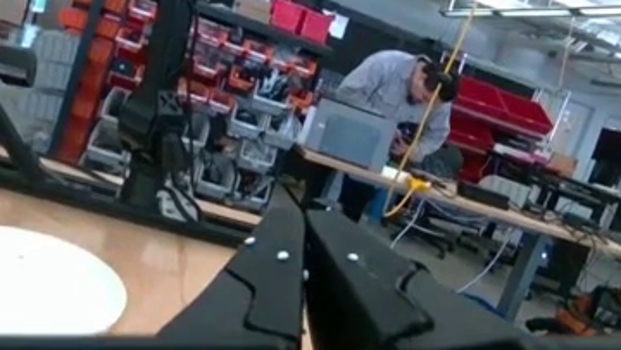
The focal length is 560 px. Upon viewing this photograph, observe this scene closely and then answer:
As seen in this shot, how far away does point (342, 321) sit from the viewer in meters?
0.079

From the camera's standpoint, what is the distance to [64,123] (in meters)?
2.349

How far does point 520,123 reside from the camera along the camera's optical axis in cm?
354.5

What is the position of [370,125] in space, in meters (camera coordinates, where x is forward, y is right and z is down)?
(2.313, 0.235, -0.208)

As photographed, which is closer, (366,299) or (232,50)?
(366,299)

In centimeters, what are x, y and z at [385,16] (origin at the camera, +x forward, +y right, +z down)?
(471.1, 62.2, -134.6)

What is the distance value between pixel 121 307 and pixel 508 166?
3.200 metres

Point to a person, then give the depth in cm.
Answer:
(392,87), 241.9 cm

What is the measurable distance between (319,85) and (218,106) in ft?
1.481

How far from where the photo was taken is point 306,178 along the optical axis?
2.563 meters

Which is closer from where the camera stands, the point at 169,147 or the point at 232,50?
the point at 169,147

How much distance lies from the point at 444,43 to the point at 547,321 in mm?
2678

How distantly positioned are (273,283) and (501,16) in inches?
205.82

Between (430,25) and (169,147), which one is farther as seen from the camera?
(430,25)

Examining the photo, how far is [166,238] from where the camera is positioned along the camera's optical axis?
70.9 centimetres

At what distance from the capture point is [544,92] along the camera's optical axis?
4990 mm

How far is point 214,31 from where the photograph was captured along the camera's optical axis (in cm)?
219.4

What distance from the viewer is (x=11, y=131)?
663mm
